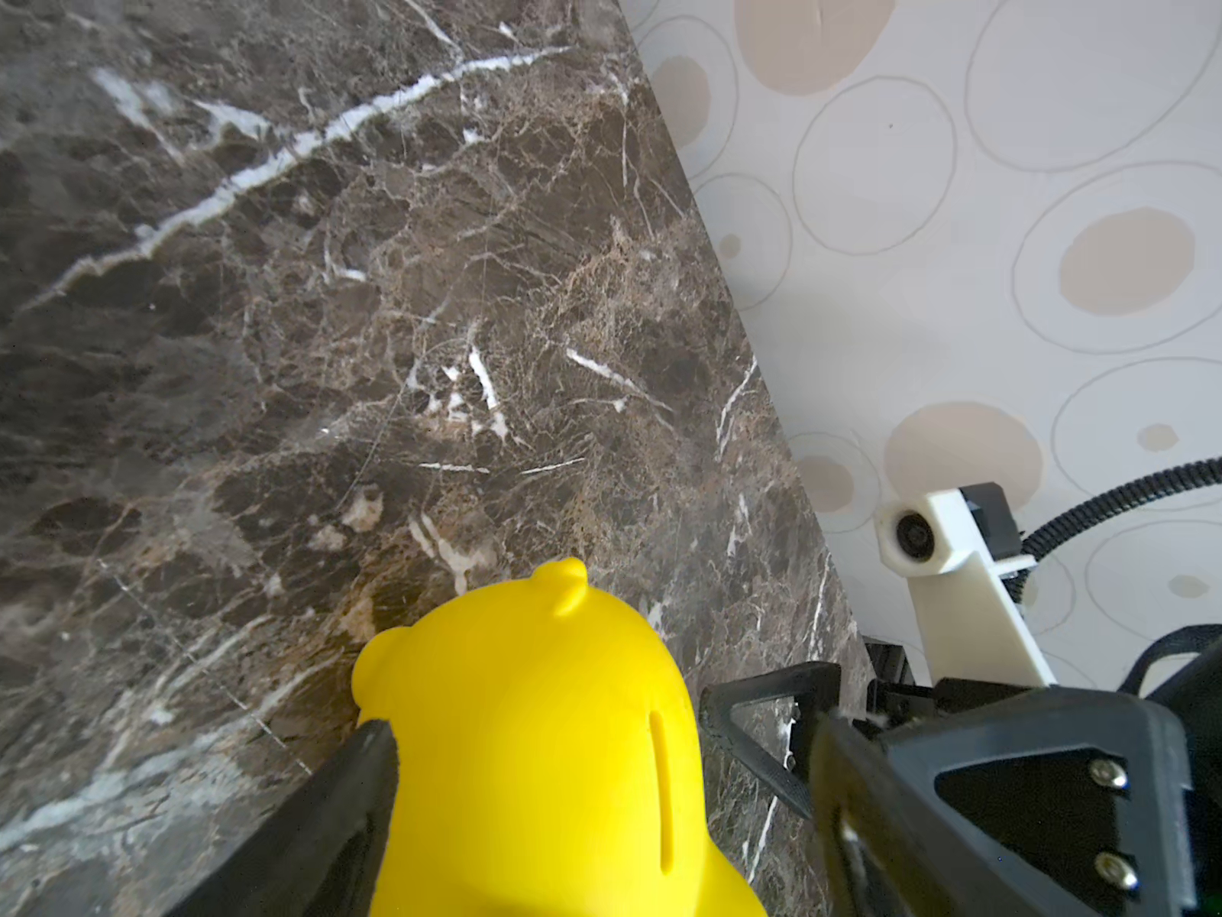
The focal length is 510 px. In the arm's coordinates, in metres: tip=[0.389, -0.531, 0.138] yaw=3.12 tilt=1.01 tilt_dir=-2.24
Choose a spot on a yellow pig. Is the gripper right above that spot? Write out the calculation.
Yellow pig: pixel (549, 739)
Spot straight below the gripper: (496, 721)
Error right in the picture ≈ 0.010 m
Error up in the picture ≈ -0.004 m
Picture right, in the arm's axes = (cos(yaw), sin(yaw)) = (cos(3.12), sin(3.12)) = (-1.000, 0.022)
Picture up, in the arm's axes = (-sin(yaw), cos(yaw)) = (-0.022, -1.000)
Move = error right × picture right + error up × picture up = 0.010 × (-1.000, 0.022) + (-0.004) × (-0.022, -1.000) = (-0.010, 0.004) m
Goal = tip + move = (0.389, -0.531) + (-0.010, 0.004) = (0.379, -0.527) m
Length of the move = √((-0.010)² + 0.004²) = 0.011 m
Lined up (within 0.02 m)? 0.011 < 0.02, so yes
